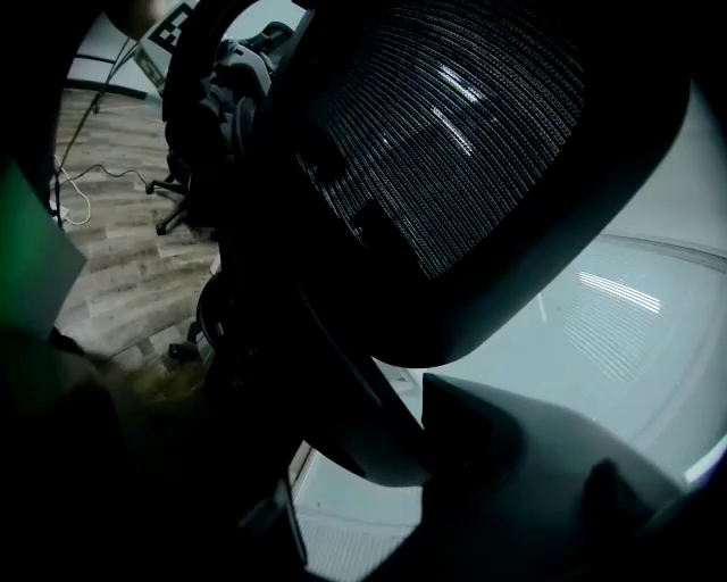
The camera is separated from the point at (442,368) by 87.9cm.
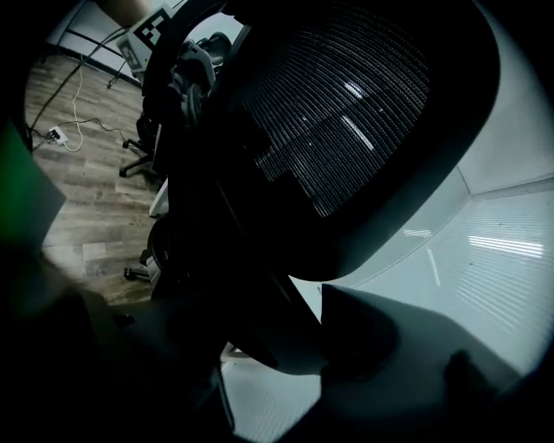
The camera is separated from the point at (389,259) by 78.6cm.
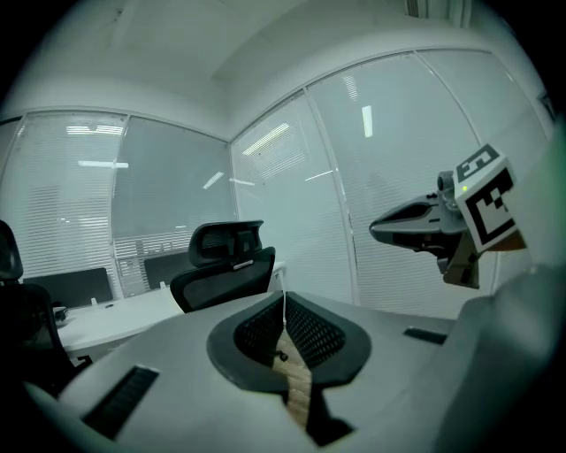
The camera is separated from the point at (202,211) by 122.9cm.
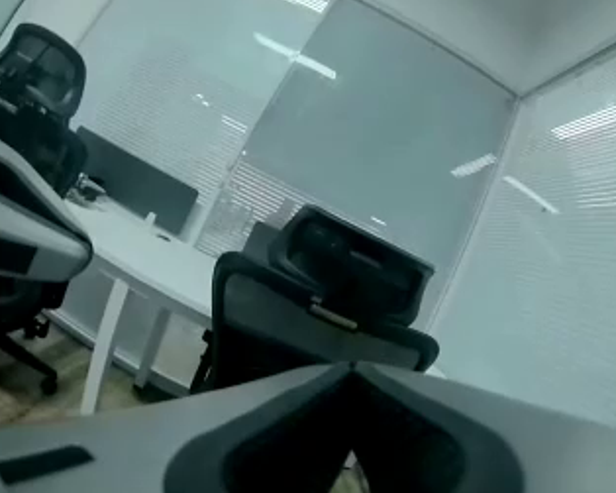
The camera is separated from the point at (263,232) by 141.4cm.
